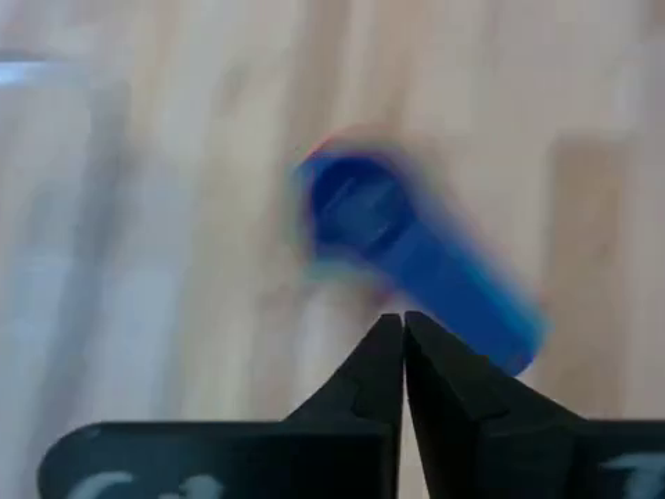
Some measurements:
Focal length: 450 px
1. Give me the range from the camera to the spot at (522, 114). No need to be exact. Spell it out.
Twenty-seven centimetres
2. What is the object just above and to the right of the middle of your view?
a measuring cup or scoop with a handle
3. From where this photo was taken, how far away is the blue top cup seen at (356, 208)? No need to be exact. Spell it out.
Twenty-seven centimetres
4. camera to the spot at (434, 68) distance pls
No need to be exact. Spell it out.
Twenty-nine centimetres
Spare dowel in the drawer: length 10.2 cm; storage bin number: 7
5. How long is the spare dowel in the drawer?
10.2 cm
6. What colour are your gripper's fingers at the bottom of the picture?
Your gripper's fingers are black.
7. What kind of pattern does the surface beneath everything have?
wood grain in strips
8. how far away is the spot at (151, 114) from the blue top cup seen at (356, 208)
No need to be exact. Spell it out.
Seventeen centimetres
